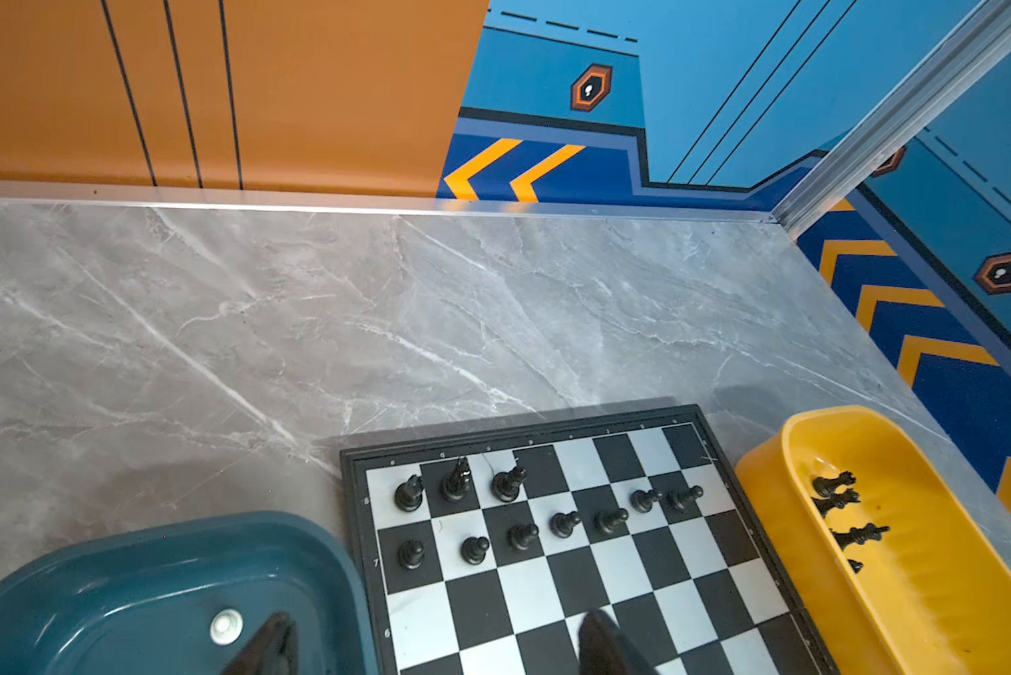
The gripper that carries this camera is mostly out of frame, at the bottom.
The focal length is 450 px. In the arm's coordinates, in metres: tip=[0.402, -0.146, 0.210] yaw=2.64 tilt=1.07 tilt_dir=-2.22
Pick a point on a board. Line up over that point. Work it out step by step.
Board: at (475, 631)
Spot straight below the gripper: (354, 672)
Offset right in the picture ≈ 0.072 m
Offset up in the picture ≈ 0.020 m
Picture right, in the arm's axes = (cos(yaw), sin(yaw)) = (cos(2.64), sin(2.64)) = (-0.877, 0.481)
Picture up, in the arm's axes = (-sin(yaw), cos(yaw)) = (-0.481, -0.877)
Move = offset right × picture right + offset up × picture up = 0.072 × (-0.877, 0.481) + 0.020 × (-0.481, -0.877) = (-0.073, 0.017) m
New position = tip + move = (0.402, -0.146) + (-0.073, 0.017) = (0.329, -0.129) m
Length of the move = √((-0.073)² + 0.017²) = 0.075 m
Already lined up (within 0.02 m)? 0.075 ≥ 0.02, so no
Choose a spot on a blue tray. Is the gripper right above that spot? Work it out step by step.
Blue tray: at (66, 673)
Spot straight below the gripper: (354, 672)
Offset right in the picture ≈ -0.134 m
Offset up in the picture ≈ 0.001 m
Picture right, in the arm's axes = (cos(yaw), sin(yaw)) = (cos(2.64), sin(2.64)) = (-0.877, 0.481)
Picture up, in the arm's axes = (-sin(yaw), cos(yaw)) = (-0.481, -0.877)
Move = offset right × picture right + offset up × picture up = -0.134 × (-0.877, 0.481) + 0.001 × (-0.481, -0.877) = (0.117, -0.065) m
New position = tip + move = (0.402, -0.146) + (0.117, -0.065) = (0.519, -0.211) m
Length of the move = √(0.117² + (-0.065)²) = 0.134 m
Lined up (within 0.02 m)? 0.134 ≥ 0.02, so no
